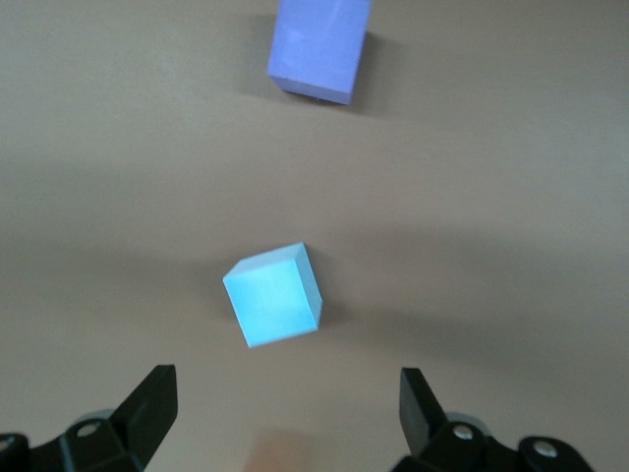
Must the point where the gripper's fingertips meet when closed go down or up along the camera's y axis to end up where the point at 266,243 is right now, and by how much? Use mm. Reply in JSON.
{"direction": "up", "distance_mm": 54}

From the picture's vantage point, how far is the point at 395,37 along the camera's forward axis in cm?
30.6

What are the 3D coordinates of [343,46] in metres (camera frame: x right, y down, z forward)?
(0.018, -0.129, 0.256)

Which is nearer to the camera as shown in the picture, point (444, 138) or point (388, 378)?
point (444, 138)

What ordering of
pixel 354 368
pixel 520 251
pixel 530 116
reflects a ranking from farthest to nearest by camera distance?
pixel 354 368 → pixel 520 251 → pixel 530 116

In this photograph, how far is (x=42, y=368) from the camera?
38.5 centimetres

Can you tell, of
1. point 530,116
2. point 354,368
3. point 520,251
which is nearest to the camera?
point 530,116

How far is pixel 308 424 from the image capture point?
0.38 m

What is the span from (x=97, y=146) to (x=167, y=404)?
0.28 metres

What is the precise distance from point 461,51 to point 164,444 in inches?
18.61

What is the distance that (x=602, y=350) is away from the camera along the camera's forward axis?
353 mm

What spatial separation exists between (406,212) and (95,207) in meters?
0.28

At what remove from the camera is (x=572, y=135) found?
315mm

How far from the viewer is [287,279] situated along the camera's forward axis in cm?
28.0

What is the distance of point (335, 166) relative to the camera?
1.083 feet

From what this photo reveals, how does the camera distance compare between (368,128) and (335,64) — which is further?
(368,128)

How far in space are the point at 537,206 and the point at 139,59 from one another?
14.31 inches

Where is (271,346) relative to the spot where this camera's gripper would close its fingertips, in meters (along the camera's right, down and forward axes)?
(-0.033, 0.046, 0.204)

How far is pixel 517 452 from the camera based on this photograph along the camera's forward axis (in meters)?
0.10

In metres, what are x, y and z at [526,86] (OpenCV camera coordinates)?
(0.172, -0.124, 0.309)

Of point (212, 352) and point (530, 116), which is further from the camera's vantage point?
point (212, 352)

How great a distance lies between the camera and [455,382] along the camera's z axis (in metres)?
0.37

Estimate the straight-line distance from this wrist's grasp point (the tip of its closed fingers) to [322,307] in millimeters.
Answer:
194

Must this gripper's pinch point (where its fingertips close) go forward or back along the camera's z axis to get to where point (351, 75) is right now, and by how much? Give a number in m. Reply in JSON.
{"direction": "forward", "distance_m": 0.096}

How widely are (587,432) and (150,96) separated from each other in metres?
0.52

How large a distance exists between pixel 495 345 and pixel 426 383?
262 mm

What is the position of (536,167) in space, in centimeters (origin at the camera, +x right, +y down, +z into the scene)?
(18.7, -6.0, 32.2)
